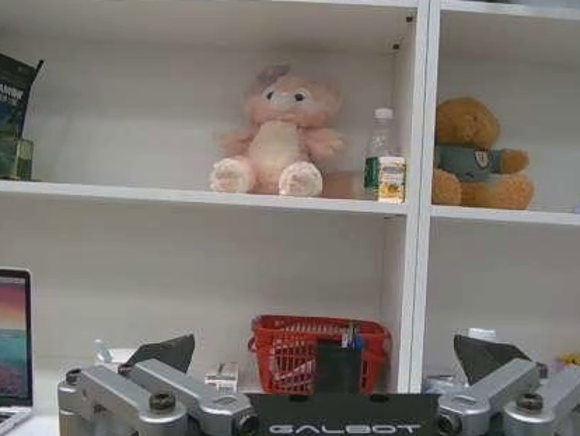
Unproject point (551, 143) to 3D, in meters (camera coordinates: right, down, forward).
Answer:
(0.549, -0.156, 1.138)

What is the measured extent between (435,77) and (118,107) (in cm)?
65.0

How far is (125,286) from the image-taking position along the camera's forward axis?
114.3cm

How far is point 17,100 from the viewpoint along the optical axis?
3.699 feet

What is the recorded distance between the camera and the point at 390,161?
936 millimetres

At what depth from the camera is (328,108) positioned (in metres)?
1.062

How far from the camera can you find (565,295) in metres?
1.128

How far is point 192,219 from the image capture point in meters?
1.143

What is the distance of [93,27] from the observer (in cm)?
107.9

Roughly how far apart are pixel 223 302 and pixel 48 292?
0.366m

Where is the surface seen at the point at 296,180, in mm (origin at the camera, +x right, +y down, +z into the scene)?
(11, -63, 920)

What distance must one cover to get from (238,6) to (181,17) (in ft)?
0.423

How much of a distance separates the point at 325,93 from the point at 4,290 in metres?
0.654

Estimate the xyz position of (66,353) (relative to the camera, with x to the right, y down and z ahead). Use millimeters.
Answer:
(-463, 282, 1140)

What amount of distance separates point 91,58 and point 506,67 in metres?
0.872

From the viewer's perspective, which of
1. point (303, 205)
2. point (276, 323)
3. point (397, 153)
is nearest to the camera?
point (303, 205)

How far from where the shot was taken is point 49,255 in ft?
3.765

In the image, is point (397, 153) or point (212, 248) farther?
point (212, 248)

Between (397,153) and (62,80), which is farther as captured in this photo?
(62,80)

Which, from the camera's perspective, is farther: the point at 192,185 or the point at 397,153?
the point at 192,185

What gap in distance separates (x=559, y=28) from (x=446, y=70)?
24.5 centimetres

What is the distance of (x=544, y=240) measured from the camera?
112.9 centimetres

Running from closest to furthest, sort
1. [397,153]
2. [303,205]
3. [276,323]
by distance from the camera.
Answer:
[303,205], [397,153], [276,323]
